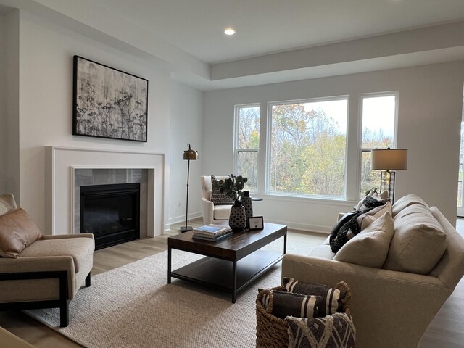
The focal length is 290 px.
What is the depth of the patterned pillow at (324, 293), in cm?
152.1
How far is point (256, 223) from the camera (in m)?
3.26
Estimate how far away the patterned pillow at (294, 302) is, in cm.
149.5
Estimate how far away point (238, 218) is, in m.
3.19
